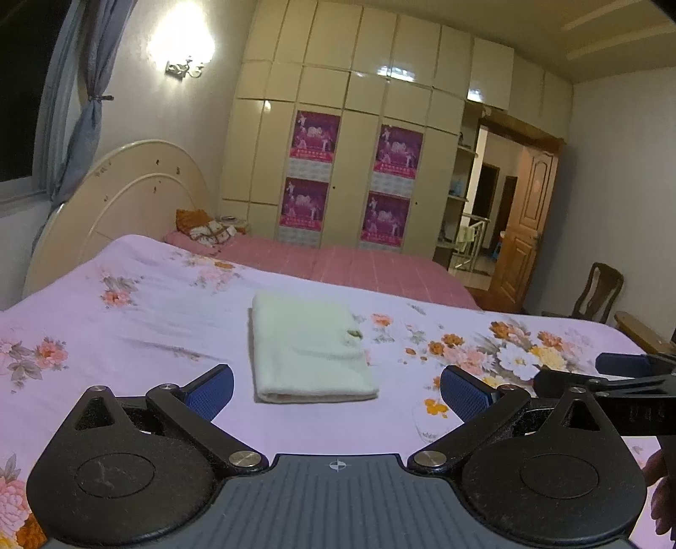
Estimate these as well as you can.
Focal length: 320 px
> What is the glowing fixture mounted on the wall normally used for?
Lighting the room
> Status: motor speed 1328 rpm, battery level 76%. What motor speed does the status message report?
The reported motor speed is 1328 rpm.
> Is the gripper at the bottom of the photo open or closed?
Open
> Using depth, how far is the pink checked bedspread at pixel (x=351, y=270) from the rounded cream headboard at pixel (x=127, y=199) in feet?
4.5 ft
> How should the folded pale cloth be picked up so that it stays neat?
Gently, gripping all its layers together
